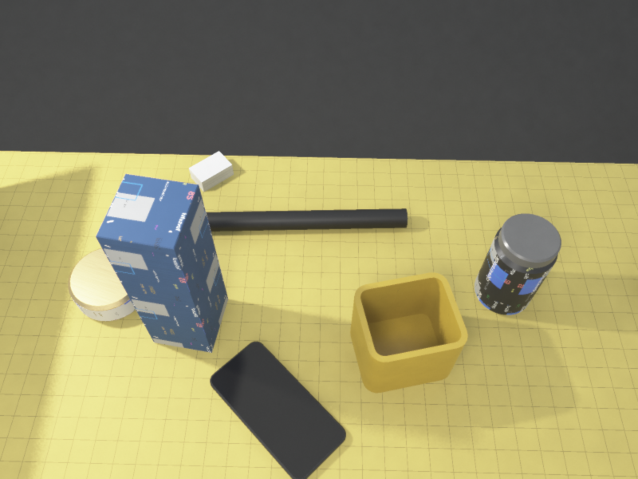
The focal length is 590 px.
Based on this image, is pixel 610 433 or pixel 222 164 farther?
pixel 222 164

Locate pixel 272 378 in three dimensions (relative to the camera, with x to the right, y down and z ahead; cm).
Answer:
(-5.0, 15.0, 63.4)

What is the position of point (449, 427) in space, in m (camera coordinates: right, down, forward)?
(0.136, 0.196, 0.614)

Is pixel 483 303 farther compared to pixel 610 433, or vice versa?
pixel 483 303

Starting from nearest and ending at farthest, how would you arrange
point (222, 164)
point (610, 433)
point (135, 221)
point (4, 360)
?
point (135, 221)
point (610, 433)
point (4, 360)
point (222, 164)

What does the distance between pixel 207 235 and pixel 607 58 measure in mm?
1779

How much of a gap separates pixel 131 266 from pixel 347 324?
265mm

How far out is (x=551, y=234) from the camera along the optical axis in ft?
1.988

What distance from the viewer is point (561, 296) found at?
701mm

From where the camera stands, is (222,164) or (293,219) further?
(222,164)

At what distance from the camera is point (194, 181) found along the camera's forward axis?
79.4 cm

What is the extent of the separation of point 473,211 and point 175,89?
1.294 metres

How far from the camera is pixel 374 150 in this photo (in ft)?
5.489

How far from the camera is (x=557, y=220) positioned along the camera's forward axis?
76.3 centimetres

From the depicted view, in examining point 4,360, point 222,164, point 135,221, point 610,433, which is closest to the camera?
point 135,221

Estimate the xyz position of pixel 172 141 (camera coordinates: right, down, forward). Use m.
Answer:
(-0.419, -0.279, 1.688)

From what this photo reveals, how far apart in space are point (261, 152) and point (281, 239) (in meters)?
0.960

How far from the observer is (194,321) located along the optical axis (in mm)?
595

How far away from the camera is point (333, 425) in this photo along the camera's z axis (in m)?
0.607

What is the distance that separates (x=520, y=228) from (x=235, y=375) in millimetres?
338

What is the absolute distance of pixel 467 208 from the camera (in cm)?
77.3

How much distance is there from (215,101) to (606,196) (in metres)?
1.264

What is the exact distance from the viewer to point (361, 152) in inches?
65.66
